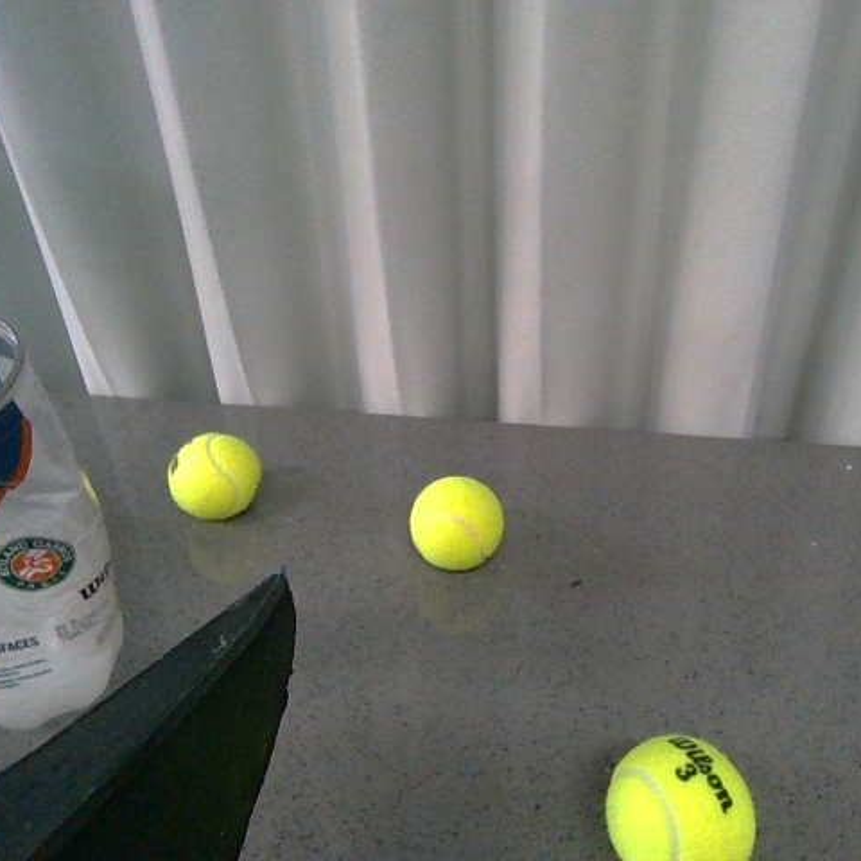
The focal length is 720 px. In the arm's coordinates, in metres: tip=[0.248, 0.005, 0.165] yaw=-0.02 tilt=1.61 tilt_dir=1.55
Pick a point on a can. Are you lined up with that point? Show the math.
Can: at (33, 605)
Going straight down, the gripper lands: below the picture
Error right in the picture: about -0.209 m
Error up in the picture: about 0.143 m
Picture right, in the arm's axes = (cos(yaw), sin(yaw)) = (cos(-0.02), sin(-0.02)) = (1.000, -0.020)
Picture up, in the arm's axes = (-sin(yaw), cos(yaw)) = (0.020, 1.000)
Move = error right * picture right + error up * picture up = -0.209 * (1.000, -0.020) + 0.143 * (0.020, 1.000) = (-0.206, 0.147) m
Goal = tip + move = (0.248, 0.005) + (-0.206, 0.147) = (0.042, 0.152) m
Distance to move = sqrt((-0.206)^2 + 0.147^2) = 0.253 m
Lined up (within 0.02 m)? 0.253 >= 0.02, so no
